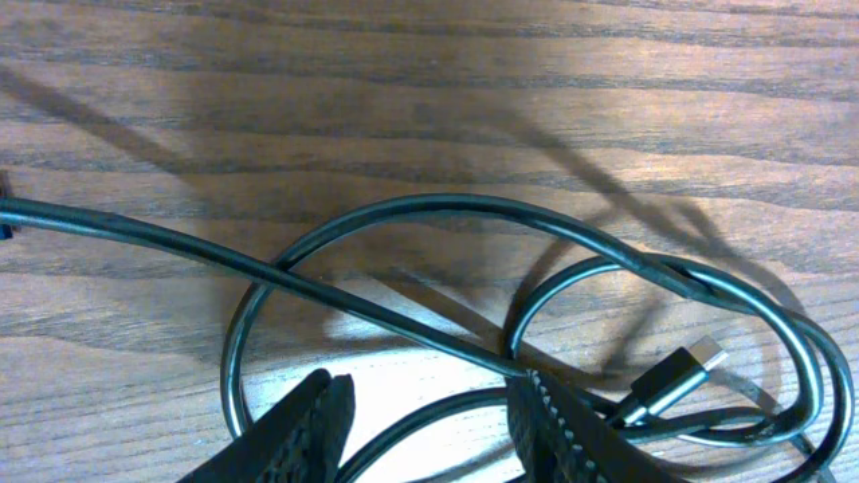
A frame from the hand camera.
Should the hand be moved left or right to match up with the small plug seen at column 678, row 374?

right

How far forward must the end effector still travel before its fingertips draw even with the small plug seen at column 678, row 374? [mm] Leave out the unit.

17

